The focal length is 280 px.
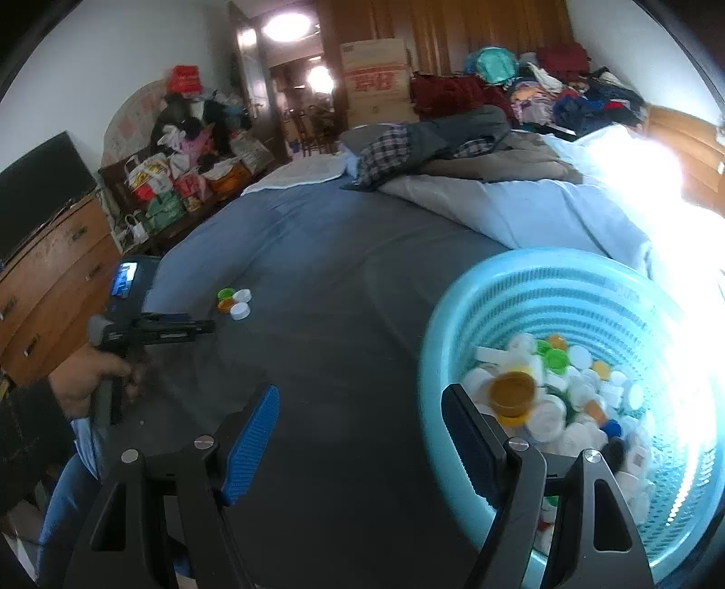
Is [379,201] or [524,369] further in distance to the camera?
[379,201]

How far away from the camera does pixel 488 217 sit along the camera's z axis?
19.89 inches

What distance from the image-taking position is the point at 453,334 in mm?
208

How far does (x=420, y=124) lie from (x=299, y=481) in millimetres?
945

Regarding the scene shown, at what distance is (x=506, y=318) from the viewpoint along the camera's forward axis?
0.28 m

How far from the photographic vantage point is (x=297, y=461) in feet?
0.74

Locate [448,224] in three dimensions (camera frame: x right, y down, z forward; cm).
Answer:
(19.8, -19.4, 56.0)

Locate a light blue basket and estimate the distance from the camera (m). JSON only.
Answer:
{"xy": [458, 317], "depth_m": 0.222}

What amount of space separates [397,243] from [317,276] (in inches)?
6.56

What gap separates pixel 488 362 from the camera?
24.0 cm

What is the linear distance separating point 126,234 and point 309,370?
1426mm

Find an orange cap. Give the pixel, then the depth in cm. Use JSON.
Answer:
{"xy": [512, 393], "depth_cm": 18.5}

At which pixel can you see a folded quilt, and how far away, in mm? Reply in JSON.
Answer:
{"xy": [476, 149], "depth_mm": 734}

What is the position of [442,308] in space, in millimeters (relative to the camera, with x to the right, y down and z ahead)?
(71, -4, 225)

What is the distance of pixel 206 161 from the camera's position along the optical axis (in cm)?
141.5

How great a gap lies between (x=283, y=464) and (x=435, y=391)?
0.16 m

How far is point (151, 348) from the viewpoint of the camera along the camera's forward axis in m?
0.36

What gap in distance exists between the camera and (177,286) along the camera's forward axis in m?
0.50

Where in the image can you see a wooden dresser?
(49, 280)

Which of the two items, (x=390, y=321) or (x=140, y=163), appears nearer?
(x=390, y=321)
